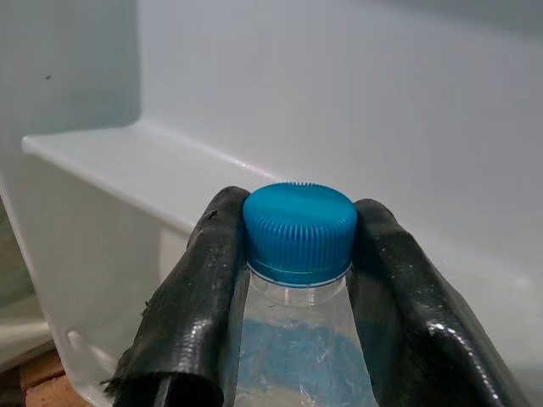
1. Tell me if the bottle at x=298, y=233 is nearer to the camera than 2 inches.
no
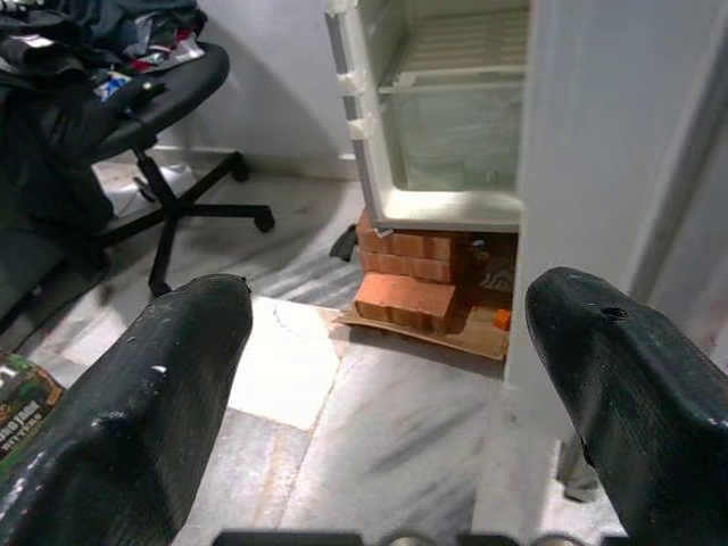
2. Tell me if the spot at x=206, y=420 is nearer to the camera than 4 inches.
yes
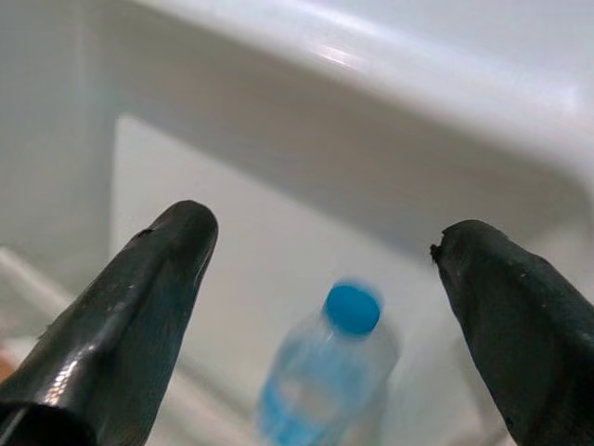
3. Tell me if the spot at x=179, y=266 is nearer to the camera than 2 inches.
no
